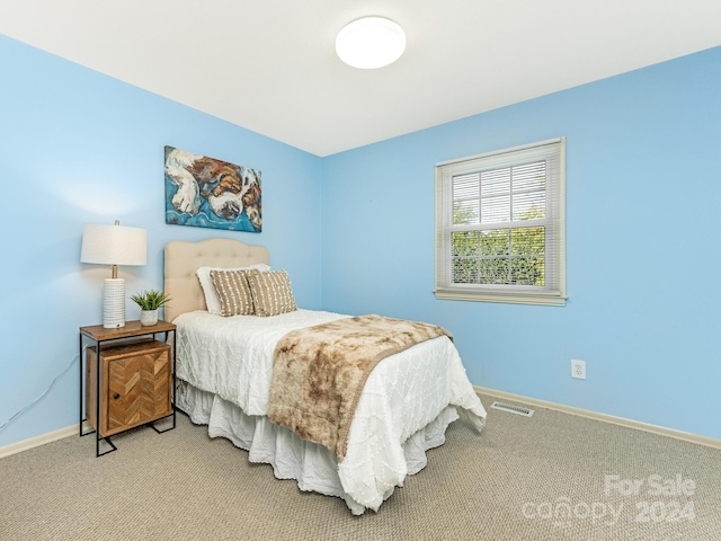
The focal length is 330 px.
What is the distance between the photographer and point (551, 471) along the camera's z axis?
1.75m

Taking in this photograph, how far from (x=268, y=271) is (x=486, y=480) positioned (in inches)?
88.2

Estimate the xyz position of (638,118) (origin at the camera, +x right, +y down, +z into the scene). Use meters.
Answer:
(1.86, -1.02, 2.24)

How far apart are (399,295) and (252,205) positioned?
169 cm

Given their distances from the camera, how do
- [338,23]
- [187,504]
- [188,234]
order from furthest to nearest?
[188,234]
[338,23]
[187,504]

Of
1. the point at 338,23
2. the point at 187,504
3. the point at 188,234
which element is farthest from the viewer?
the point at 188,234

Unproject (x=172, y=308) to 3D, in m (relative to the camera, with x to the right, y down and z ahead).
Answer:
(-1.44, 0.29, 2.57)

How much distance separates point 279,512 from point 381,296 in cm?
227

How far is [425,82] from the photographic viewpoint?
94.0 inches

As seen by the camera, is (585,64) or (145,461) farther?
(585,64)

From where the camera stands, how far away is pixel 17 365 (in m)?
1.95

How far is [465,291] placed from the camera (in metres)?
2.96

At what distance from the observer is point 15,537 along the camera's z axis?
132 cm

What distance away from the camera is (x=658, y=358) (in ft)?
7.15

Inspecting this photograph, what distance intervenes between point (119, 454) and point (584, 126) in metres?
3.70

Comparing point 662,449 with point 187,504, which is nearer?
point 187,504

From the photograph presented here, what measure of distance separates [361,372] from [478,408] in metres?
1.03

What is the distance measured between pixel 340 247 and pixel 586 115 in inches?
98.5

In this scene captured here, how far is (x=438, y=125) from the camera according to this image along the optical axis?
311 centimetres

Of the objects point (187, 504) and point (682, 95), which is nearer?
point (187, 504)

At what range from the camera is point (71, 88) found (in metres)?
2.14

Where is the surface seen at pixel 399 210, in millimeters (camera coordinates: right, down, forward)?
(394, -610, 3381)

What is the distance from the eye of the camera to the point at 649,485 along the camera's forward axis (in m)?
1.65
